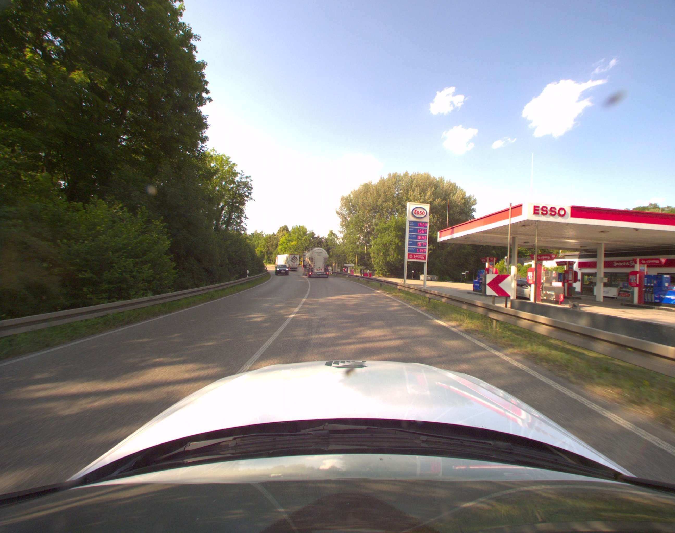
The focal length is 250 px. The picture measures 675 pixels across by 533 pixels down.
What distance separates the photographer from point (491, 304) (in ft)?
50.7

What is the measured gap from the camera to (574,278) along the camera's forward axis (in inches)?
845

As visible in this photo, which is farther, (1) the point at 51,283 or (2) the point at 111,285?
(2) the point at 111,285

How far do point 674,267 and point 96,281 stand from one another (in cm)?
3419

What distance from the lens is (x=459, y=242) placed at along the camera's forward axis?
23478 millimetres

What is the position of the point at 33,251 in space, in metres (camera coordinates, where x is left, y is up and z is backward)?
(8.58, 0.38, -7.02)

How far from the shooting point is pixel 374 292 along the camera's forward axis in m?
14.5

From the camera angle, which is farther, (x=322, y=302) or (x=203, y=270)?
(x=203, y=270)

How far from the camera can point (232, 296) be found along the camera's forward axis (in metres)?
13.3

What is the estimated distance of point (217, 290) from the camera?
44.7 feet

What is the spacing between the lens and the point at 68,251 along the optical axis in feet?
24.3

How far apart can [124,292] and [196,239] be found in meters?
6.89

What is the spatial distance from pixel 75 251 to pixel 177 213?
6988 millimetres

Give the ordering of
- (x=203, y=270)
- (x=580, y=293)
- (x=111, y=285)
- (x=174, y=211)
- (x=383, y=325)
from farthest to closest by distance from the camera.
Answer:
1. (x=580, y=293)
2. (x=203, y=270)
3. (x=174, y=211)
4. (x=111, y=285)
5. (x=383, y=325)

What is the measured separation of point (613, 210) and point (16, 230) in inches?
948

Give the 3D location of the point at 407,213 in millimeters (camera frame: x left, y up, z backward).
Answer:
(-5125, 3962, -19708)

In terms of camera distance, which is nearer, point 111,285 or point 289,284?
point 111,285

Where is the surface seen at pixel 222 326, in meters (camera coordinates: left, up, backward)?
(3.09, -1.57, -6.53)

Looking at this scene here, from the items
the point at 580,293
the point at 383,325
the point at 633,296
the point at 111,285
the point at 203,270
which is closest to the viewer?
the point at 383,325

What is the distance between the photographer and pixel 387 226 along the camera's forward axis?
2443 inches

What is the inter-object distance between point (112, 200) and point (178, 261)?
14.0 ft

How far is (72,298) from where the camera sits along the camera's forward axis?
316 inches

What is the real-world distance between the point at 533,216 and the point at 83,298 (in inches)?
784
